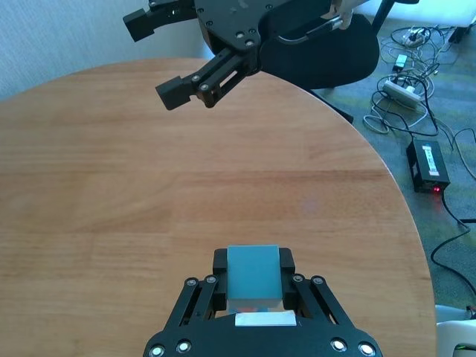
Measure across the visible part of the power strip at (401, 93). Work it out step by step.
Real size ≈ 19.0 cm
Opposite edges: (384, 83), (417, 103)
Size in pixels = √((417 - 384)² + (103 - 83)²) = 39 px
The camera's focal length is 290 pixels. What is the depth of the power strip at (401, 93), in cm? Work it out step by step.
Distance from the camera = focal length × real size / size in pixels = 290 × 19.0 / 39 = 141.3 cm
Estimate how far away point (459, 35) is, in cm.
181.1
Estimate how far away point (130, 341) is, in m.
0.234
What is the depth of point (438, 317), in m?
0.707
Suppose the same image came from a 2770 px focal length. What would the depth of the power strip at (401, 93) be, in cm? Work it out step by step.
Distance from the camera = focal length × real size / size in pixels = 2770 × 19.0 / 39 = 1349.5 cm
